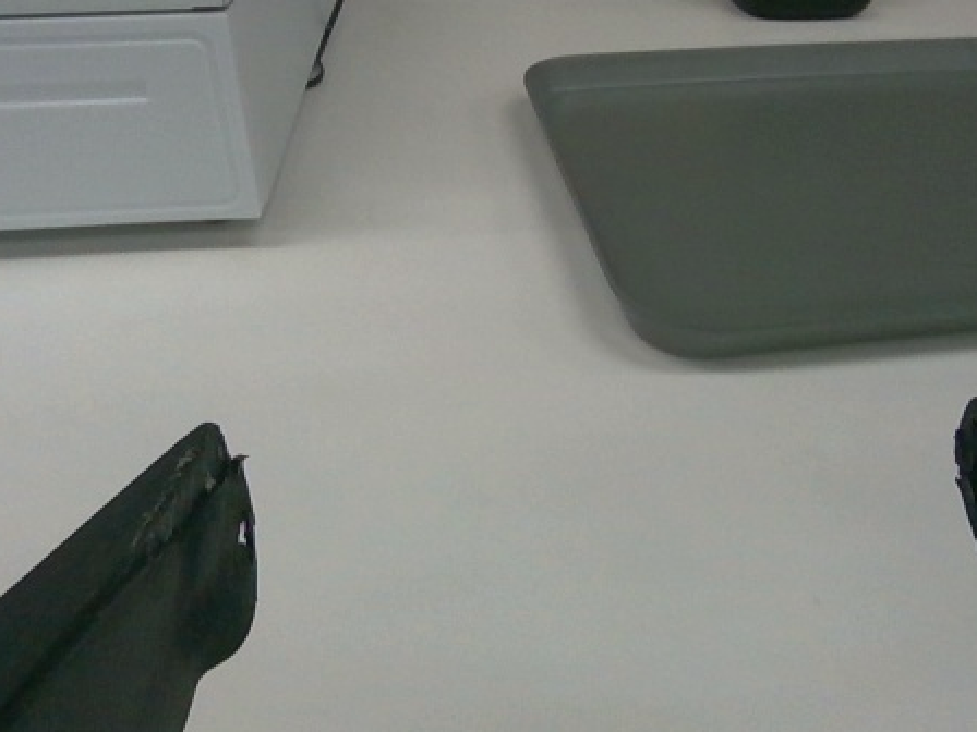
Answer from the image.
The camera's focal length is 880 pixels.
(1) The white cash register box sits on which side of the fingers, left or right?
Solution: Left.
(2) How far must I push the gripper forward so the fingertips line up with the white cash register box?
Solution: 221 millimetres.
